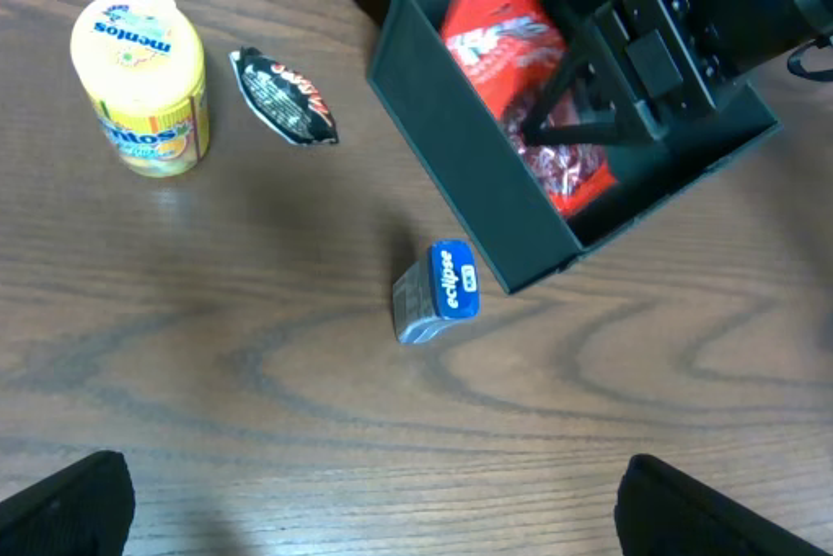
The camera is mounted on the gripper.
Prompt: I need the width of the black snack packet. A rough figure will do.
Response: 4 centimetres.

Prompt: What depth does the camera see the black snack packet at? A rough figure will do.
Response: 33 centimetres.

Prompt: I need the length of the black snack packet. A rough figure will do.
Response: 8 centimetres.

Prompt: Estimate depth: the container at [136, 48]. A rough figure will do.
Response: 23 centimetres.

